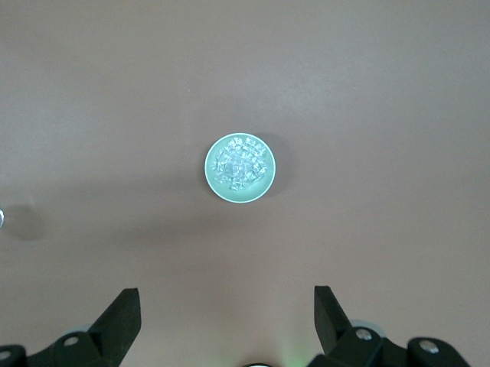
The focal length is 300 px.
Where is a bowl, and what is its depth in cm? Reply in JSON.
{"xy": [246, 195], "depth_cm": 59.1}
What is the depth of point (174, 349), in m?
0.699
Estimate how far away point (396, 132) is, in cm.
59.2
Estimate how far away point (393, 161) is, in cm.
60.3
